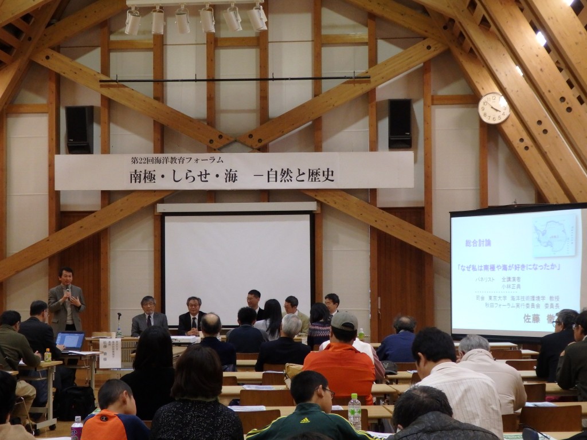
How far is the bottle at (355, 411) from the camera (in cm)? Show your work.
Edges: (355, 393), (355, 429)
Real size ≈ 18.6 cm
Apparent size = 429 − 393 = 36 px
Focal length ≈ 920 px
Distance from the camera = focal length × real size / apparent size = 920 × 18.6 / 36 = 475.3 cm
